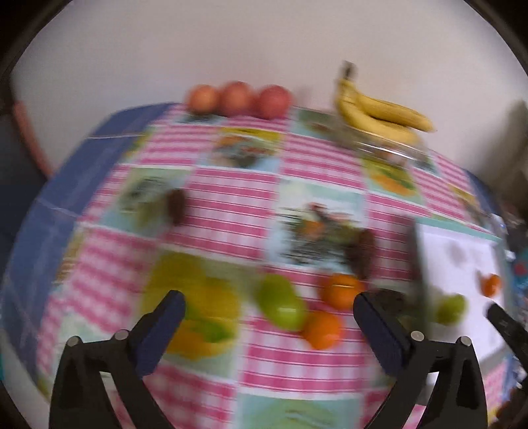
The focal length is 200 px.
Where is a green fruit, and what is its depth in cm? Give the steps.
Position in the image: (277, 300)
Edges: (264, 315), (295, 293)
Span in pixels = √((295 - 264)² + (315 - 293)²) = 38 px
True span ≈ 3.1 cm
Distance from the camera = focal length · true span / span in pixels = 200 · 3.1 / 38 = 16.3 cm
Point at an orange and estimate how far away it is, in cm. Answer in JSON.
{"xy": [323, 328], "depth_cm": 14.5}
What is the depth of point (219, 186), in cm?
25.4
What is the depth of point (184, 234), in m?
0.217
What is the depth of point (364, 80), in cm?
30.3
